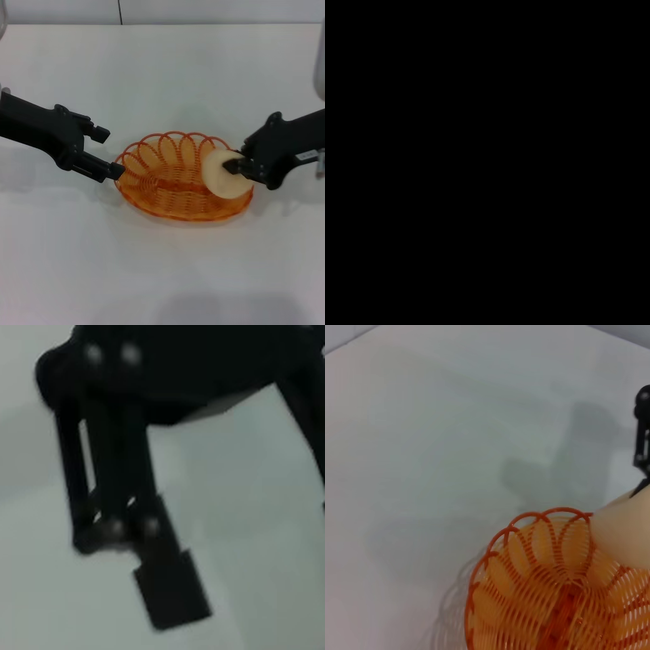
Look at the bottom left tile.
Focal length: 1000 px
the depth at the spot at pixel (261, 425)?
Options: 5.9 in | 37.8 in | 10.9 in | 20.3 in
20.3 in
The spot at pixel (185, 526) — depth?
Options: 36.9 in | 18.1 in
18.1 in
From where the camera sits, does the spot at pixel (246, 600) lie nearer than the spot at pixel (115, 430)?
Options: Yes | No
No
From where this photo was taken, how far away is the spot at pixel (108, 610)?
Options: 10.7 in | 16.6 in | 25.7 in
16.6 in
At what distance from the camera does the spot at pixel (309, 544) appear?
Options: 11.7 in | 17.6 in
17.6 in
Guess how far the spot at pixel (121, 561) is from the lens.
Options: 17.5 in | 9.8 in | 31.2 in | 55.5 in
17.5 in
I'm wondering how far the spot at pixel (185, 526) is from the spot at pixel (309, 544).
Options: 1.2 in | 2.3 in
2.3 in
